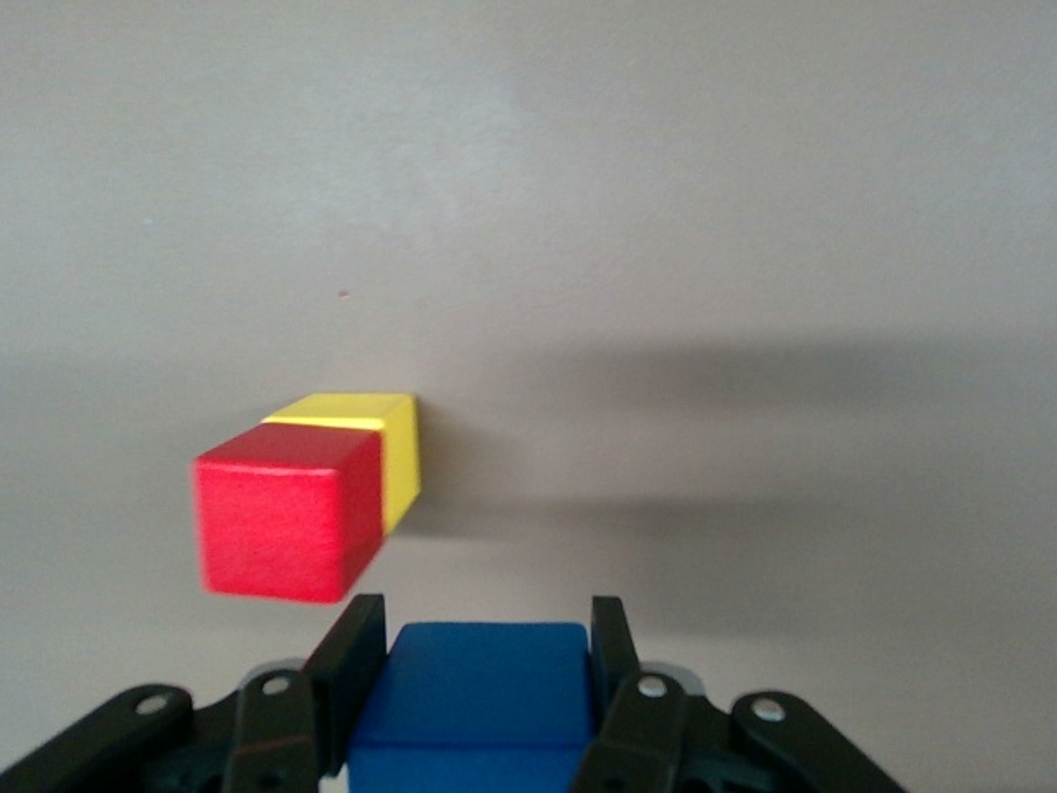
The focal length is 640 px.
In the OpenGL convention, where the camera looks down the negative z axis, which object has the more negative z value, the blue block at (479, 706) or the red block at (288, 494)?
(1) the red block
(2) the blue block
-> 1
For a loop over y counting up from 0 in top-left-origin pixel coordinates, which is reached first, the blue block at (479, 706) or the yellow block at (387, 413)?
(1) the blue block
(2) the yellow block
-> 2
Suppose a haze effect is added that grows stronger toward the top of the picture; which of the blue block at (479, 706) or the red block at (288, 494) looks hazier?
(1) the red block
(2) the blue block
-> 1
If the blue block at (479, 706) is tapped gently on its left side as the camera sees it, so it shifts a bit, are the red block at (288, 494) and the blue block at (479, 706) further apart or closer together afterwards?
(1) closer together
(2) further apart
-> 2
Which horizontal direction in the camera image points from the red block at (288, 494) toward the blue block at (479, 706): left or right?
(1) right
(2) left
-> 1
